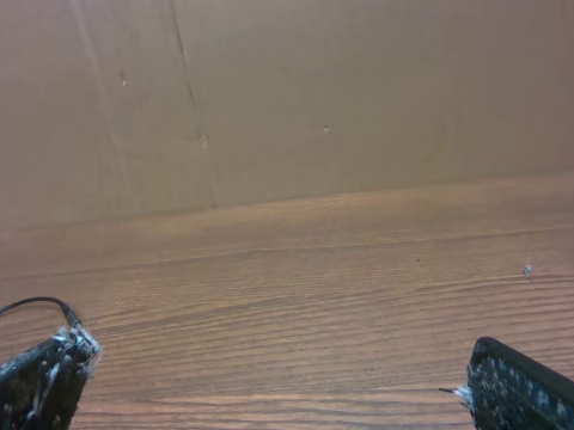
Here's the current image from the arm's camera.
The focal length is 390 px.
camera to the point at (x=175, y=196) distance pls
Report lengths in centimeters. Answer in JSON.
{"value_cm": 64.4}
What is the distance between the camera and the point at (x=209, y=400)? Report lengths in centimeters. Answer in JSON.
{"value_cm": 30.9}
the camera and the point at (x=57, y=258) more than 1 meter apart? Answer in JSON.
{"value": false}
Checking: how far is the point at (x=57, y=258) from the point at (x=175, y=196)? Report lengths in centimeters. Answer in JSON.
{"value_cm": 19.6}
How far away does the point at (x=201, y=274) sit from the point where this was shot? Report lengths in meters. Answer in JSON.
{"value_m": 0.478}
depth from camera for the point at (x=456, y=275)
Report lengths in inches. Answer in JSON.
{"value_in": 16.0}
